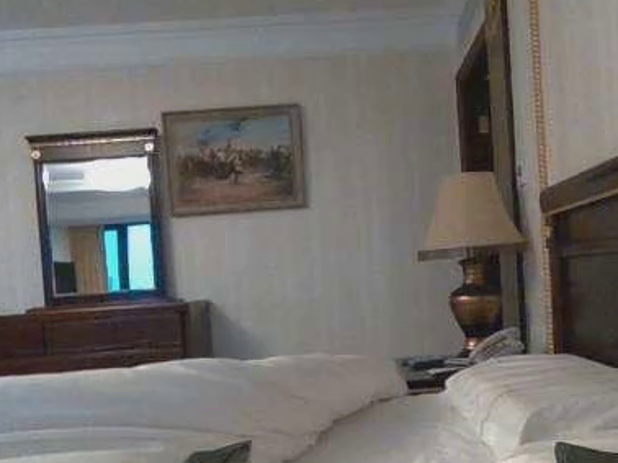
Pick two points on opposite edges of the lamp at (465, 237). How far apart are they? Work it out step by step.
Physical size ≈ 54.8 cm
Endpoints: (440, 185), (501, 310)
Apparent size = √((501 − 440)² + (310 − 185)²) = 139 px
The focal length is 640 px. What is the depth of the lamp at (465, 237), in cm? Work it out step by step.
Distance from the camera = focal length × physical size / apparent size = 640 × 54.8 / 139 = 252.3 cm
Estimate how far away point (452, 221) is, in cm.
243.3
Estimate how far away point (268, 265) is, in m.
3.775
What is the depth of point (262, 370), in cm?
127.1
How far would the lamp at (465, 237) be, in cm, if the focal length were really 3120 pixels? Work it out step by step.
Distance from the camera = focal length × physical size / apparent size = 3120 × 54.8 / 139 = 1230.0 cm
